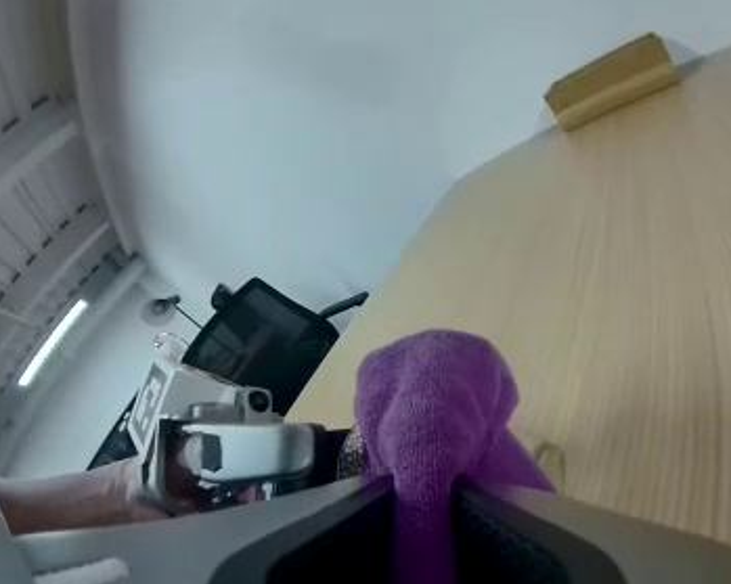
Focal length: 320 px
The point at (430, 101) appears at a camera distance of 723mm.
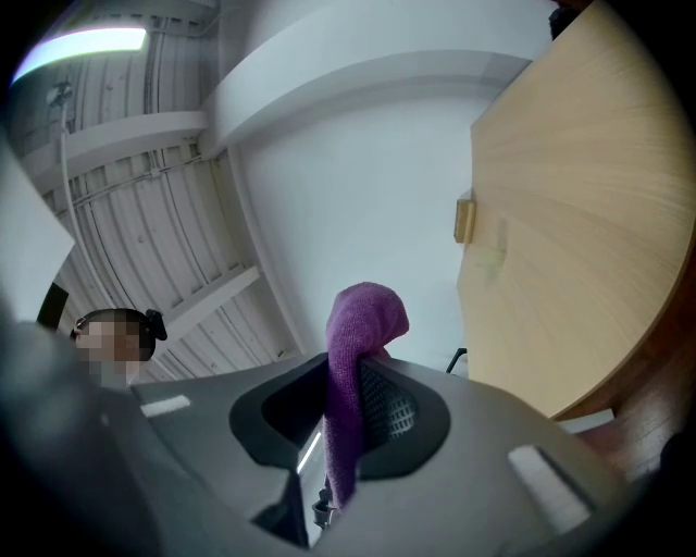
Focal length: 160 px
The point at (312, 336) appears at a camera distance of 2208mm.
